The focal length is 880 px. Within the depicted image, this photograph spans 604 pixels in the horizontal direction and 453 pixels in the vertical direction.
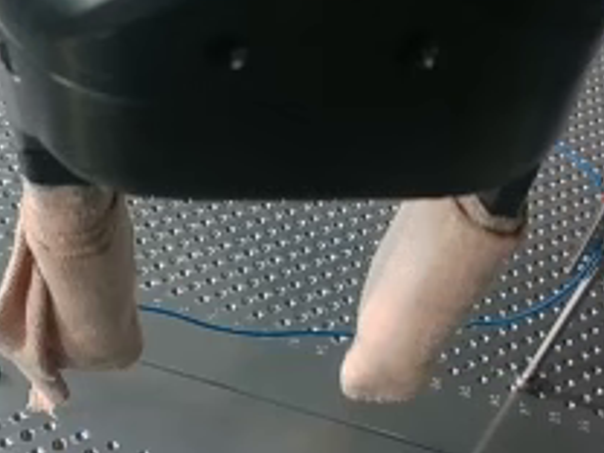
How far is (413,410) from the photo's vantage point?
22.98 inches

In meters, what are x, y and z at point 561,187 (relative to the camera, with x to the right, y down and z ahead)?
(0.226, -0.033, 0.811)

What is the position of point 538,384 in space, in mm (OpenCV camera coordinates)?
(162, 110, 626)

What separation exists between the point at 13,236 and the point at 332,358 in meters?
0.247

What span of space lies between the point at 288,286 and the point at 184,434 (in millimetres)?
157

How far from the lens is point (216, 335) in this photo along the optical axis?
1.959 ft

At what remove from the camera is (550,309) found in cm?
68.8

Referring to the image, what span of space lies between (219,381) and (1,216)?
0.214 metres

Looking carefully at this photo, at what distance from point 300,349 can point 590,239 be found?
0.641 feet

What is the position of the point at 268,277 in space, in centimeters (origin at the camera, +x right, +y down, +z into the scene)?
(-2.4, 3.7, 65.1)

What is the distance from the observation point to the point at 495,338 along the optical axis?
652 millimetres

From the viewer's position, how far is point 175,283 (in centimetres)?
62.5

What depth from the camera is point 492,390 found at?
0.612 meters

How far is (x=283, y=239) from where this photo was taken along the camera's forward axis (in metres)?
0.685

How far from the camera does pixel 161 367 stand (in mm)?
565

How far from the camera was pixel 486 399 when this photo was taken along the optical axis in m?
0.605

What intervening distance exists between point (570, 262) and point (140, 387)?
1.224 feet
